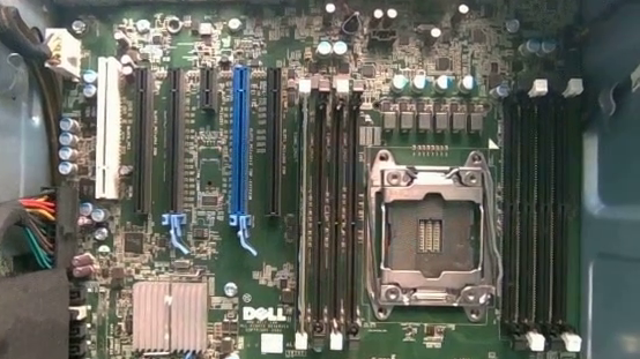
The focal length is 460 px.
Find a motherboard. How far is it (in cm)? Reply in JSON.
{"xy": [191, 75], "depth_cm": 28.6}
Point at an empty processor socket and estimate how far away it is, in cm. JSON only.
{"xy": [432, 229], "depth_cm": 27.7}
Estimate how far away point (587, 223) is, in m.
0.270
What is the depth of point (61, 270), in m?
0.259
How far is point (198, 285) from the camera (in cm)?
27.9
